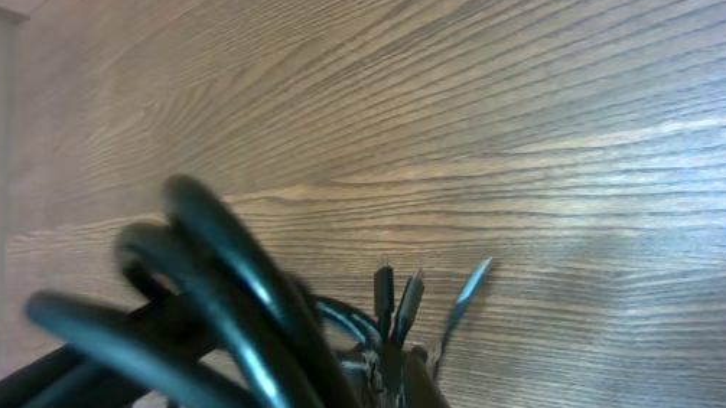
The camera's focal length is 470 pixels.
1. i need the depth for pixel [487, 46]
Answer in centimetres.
Approx. 29 cm.
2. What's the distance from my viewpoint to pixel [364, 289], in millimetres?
Approx. 332 mm.
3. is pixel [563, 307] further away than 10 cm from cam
Yes.
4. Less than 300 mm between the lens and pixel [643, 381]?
Yes.
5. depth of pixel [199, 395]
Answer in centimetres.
Approx. 7 cm.
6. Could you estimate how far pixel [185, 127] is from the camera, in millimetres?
Approx. 500 mm.
